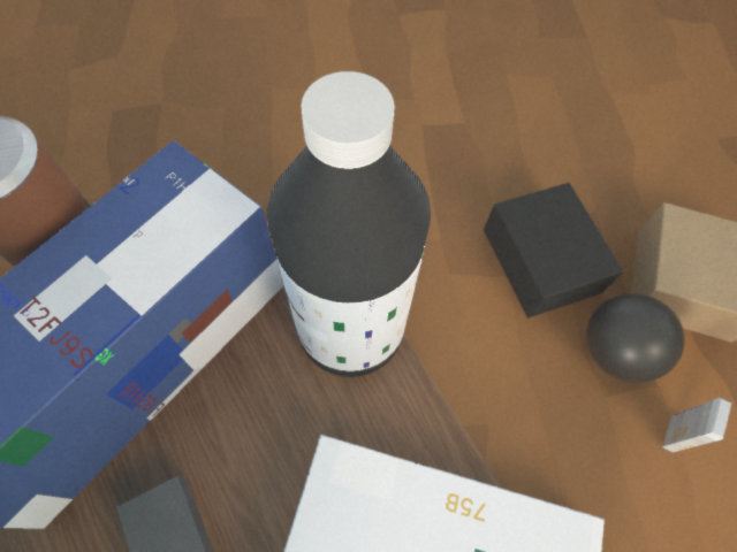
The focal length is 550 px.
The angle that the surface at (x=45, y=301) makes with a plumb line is 90°.
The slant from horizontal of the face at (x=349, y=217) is 62°.
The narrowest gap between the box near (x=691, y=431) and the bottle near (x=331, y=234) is 170 millimetres.
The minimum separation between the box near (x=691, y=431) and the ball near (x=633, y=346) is 23 millimetres.
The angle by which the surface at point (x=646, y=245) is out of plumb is 0°.
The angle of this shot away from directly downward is 25°.
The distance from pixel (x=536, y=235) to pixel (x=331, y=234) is 194 millimetres.
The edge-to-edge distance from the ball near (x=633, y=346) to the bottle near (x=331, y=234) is 112 millimetres.
